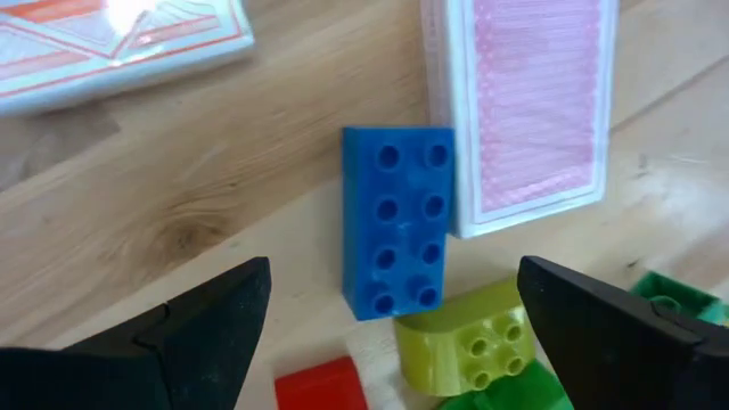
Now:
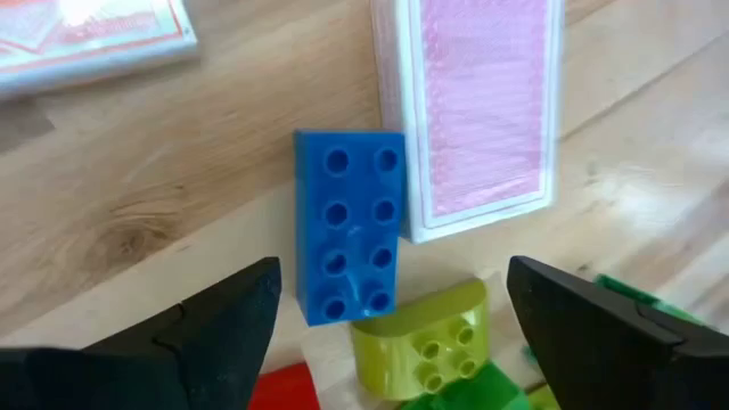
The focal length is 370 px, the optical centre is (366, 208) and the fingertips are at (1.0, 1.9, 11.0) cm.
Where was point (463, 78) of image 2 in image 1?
[513, 70]
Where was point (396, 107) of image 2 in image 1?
[446, 101]
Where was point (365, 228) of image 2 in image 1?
[414, 223]
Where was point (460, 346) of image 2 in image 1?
[507, 343]
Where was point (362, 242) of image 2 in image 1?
[411, 238]
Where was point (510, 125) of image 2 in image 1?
[560, 118]
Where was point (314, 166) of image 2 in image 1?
[365, 162]
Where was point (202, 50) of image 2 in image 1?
[257, 50]
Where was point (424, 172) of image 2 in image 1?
[474, 167]
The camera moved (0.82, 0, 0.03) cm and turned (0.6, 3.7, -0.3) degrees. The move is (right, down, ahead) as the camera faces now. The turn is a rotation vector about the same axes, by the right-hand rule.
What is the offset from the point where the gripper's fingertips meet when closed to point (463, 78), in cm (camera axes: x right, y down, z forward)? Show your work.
Match in image 1: (513, 70)
Lens distortion: small
With the camera's turn undone = (513, 70) rotated by (-0.6, -3.7, 0.3) degrees = (486, 78)
Parallax in x = 486 - 463 = 23 px
Pixels from centre = 486 - 366 = 120 px
Depth = (focal length · move right - pixels from centre · move ahead) / parallax = (370 · 0.82 - 120 · 0.03) / 23 = (303.4 - 3.6) / 23 = 299.8 / 23 = 13.0 cm
Right of the camera = (x - centre x) · depth / focal length = (463 - 366) · 13.0 / 370 = 3.4 cm
Down from the camera = (y - centre y) · depth / focal length = (78 - 208) · 13.0 / 370 = -4.6 cm
From the fingertips = (right, down, depth) - fingertips = (3.4, -4.6, 13.0) - (1.0, 1.9, 11.0) = (2.4, -6.5, 2.0) cm
If I closed now, would that point be between the fingertips? no
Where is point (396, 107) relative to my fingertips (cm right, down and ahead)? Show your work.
Match in image 1: (446, 101)
Lens distortion: small
With the camera's turn undone = (446, 101) rotated by (-0.6, -3.7, 0.3) degrees = (422, 107)
Parallax in x = 422 - 396 = 26 px
Pixels from centre = 422 - 366 = 56 px
Depth = (focal length · move right - pixels from centre · move ahead) / parallax = (370 · 0.82 - 56 · 0.03) / 26 = (303.4 - 1.68) / 26 = 301.72 / 26 = 11.6 cm
Right of the camera = (x - centre x) · depth / focal length = (396 - 366) · 11.6 / 370 = 0.9 cm
Down from the camera = (y - centre y) · depth / focal length = (107 - 208) · 11.6 / 370 = -3.2 cm
From the fingertips = (right, down, depth) - fingertips = (0.9, -3.2, 11.6) - (1.0, 1.9, 11.0) = (-0.1, -5.1, 0.6) cm
If I closed now, would that point be between the fingertips? no
